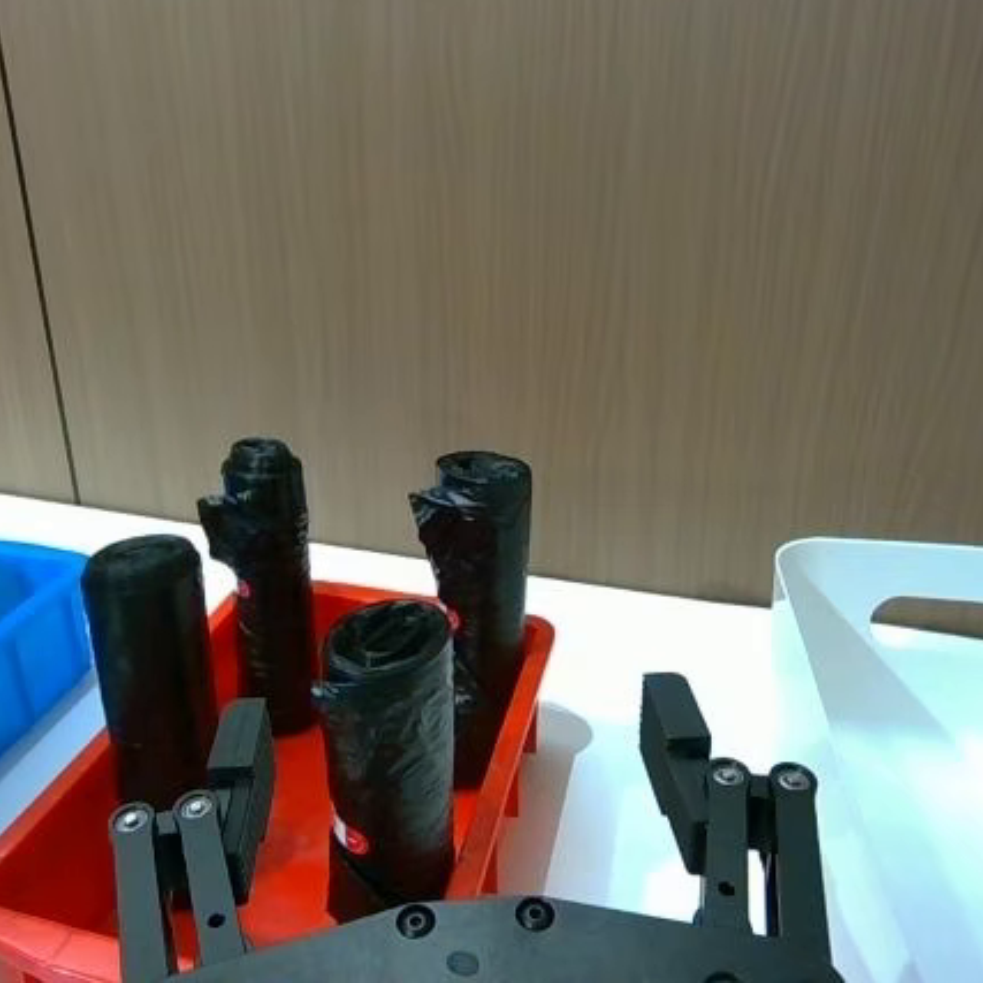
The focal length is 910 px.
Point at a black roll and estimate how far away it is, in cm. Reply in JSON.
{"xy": [385, 705], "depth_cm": 28.1}
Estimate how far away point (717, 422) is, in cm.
57.8
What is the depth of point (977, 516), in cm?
55.0
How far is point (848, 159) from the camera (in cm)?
50.0
